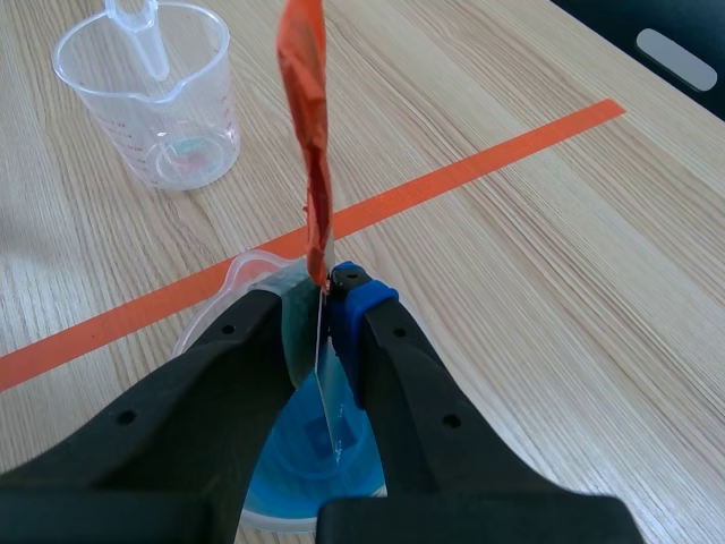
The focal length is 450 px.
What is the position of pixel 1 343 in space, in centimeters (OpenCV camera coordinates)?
(-20.7, 4.2, 24.6)

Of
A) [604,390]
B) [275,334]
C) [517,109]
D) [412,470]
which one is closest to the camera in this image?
[412,470]

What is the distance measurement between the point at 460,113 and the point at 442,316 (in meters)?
0.180

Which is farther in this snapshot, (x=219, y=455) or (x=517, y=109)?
(x=517, y=109)

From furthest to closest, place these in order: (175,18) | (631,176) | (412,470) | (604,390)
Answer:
(631,176) > (175,18) > (604,390) > (412,470)

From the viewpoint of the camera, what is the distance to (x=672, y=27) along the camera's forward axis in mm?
506

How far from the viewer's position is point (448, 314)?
263 millimetres

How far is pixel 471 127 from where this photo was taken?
0.346 meters

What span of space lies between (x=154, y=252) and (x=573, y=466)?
27.0 cm

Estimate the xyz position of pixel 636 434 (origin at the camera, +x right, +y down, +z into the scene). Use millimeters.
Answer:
(140, 86, 229)

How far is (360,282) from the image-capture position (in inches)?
4.38

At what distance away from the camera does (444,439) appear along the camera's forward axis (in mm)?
63

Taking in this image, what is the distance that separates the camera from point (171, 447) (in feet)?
0.217

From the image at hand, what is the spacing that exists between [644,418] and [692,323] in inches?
2.88

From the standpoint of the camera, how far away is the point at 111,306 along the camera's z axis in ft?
0.854

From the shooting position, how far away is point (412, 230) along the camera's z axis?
29.4cm

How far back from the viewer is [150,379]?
0.073m

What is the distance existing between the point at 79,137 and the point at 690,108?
488 millimetres

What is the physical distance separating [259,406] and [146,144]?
21.6 cm

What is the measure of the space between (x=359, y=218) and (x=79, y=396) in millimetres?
191

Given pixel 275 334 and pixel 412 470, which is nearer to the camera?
pixel 412 470

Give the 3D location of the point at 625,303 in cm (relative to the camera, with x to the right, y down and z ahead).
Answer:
(15.7, 2.0, 26.9)

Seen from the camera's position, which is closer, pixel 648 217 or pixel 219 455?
pixel 219 455
